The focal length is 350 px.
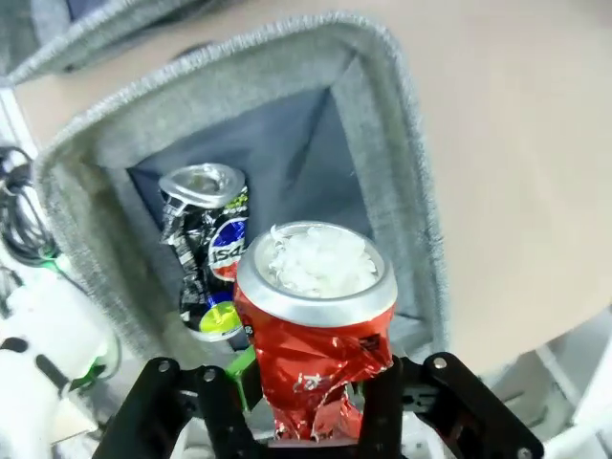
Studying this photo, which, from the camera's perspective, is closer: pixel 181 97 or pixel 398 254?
pixel 181 97

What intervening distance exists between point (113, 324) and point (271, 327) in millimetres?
174

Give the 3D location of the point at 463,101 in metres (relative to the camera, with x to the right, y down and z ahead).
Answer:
(0.123, -0.105, 0.239)

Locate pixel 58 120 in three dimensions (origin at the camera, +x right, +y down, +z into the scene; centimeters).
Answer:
(-20.5, -9.5, 22.4)

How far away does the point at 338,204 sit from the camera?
0.855ft

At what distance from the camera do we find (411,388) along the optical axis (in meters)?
0.102

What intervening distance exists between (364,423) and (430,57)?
24.4 cm

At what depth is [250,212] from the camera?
0.853 ft

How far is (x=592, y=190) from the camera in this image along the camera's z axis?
0.278 meters

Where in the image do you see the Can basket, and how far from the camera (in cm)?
(382, 125), 22.5 cm

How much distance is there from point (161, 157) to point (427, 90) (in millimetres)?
205

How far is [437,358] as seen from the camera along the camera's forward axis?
108mm

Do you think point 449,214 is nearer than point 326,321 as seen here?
No

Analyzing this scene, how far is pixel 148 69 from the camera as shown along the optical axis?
21.6 centimetres

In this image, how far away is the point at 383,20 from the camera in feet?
0.690

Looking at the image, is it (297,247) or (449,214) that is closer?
(297,247)

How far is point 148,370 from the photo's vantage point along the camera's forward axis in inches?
4.09

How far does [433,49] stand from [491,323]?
29.4 centimetres

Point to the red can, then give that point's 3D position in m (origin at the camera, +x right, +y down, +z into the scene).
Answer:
(316, 320), at (0.002, 0.021, 0.085)
